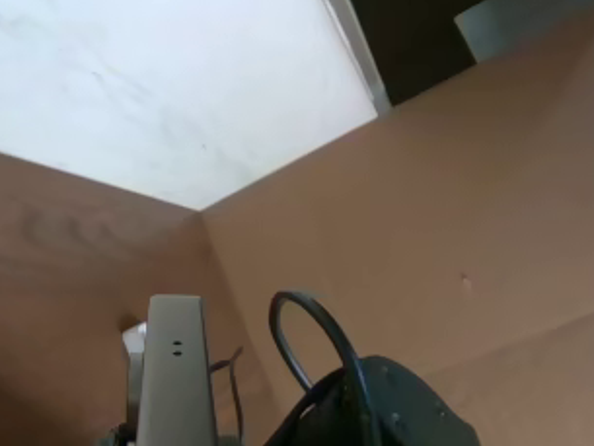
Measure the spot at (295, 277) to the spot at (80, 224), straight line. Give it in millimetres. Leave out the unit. 456
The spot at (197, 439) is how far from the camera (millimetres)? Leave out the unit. 85
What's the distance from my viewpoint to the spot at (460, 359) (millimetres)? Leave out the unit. 1015
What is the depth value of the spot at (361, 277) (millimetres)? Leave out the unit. 1068
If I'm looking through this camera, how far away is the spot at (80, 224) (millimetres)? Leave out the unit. 729
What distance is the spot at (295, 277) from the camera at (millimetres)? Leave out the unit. 1098
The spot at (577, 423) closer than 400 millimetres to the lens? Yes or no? No
